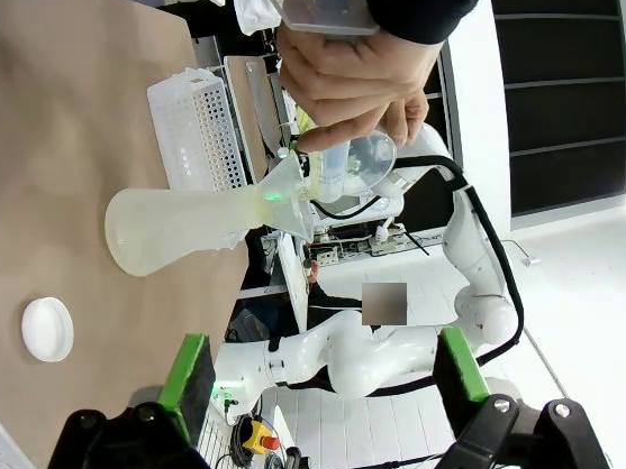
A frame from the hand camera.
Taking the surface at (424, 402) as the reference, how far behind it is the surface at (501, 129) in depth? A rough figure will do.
110 cm.
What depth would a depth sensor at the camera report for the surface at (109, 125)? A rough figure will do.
44 cm.
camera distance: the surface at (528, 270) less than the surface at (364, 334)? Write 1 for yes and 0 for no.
0
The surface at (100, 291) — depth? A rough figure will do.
37 cm.
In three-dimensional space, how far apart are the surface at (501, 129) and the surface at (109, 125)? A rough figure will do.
443 cm.
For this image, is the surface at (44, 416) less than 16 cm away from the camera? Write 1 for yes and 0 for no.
0
